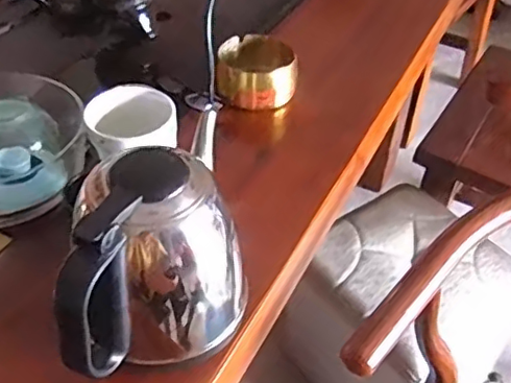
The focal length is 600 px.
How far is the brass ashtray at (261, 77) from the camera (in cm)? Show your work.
Edges: (215, 72), (298, 72)
True size ≈ 10.0 cm
Size in the image = 298 - 215 = 83 px
Depth = focal length · true size / size in the image = 600 · 10.0 / 83 = 72.3 cm
